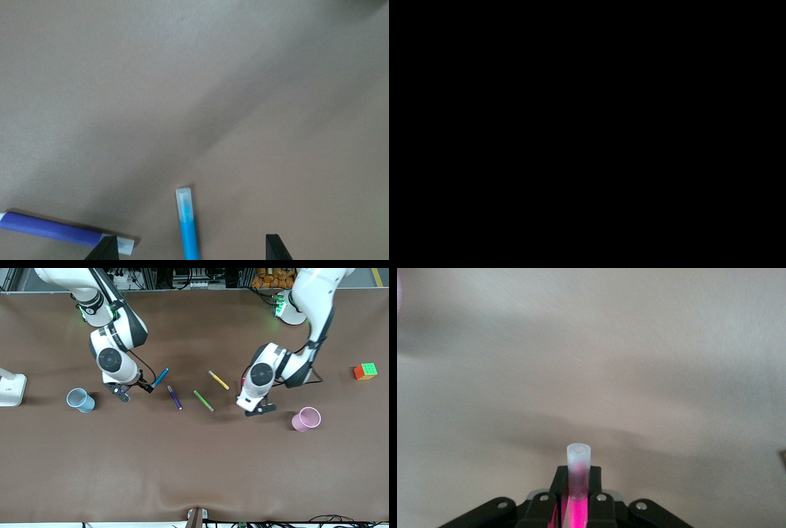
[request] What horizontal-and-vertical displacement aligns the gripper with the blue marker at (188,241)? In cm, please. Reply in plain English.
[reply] The planar move that aligns the end effector with the blue marker at (188,241) is 0.9 centimetres left and 4.7 centimetres down.
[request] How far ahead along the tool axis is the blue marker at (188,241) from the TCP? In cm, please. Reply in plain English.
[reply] To be level with the blue marker at (188,241), the gripper must still advance 9.1 centimetres.
